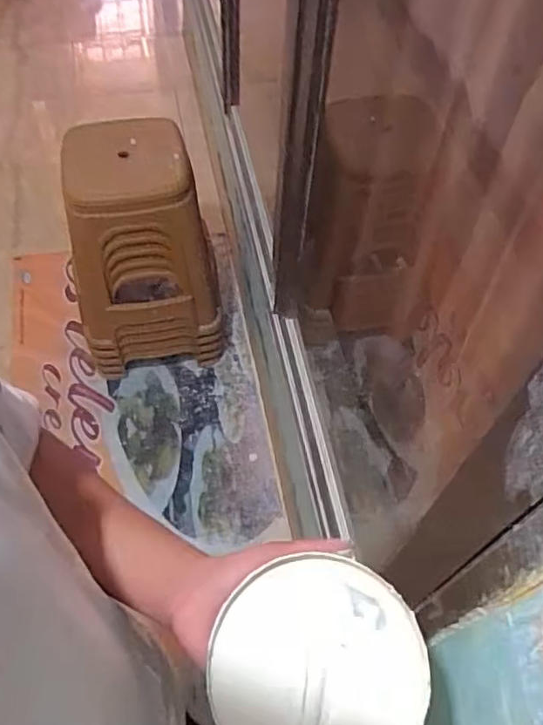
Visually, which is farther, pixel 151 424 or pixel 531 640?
pixel 151 424

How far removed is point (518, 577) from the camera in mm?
445

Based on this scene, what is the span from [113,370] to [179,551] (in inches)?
48.83

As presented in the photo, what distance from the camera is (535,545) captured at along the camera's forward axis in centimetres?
41.7

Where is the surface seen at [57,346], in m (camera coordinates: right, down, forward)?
(-0.631, -0.047, 1.785)

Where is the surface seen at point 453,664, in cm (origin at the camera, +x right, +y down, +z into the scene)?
(17.3, 28.7, 57.5)

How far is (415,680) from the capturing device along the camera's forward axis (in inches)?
16.30

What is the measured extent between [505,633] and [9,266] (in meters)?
1.786

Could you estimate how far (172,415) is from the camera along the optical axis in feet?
5.323

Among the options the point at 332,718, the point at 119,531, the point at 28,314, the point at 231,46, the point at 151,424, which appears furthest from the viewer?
the point at 28,314

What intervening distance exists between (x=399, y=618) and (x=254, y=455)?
3.766 feet

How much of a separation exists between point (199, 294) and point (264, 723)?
116.6 centimetres

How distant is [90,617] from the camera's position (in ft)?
1.259

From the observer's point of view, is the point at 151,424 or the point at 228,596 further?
the point at 151,424

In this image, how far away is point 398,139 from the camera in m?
1.486

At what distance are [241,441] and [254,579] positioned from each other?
116.5 cm

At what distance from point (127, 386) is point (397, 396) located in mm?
720

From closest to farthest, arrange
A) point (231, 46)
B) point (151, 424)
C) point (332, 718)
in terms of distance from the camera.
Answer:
point (332, 718) < point (231, 46) < point (151, 424)

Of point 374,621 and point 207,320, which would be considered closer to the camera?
point 374,621

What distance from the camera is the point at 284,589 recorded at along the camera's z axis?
430mm

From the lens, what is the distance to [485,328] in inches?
67.96

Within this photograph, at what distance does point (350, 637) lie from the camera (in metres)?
0.432

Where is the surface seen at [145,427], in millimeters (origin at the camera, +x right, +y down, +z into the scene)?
(-333, 172, 1605)
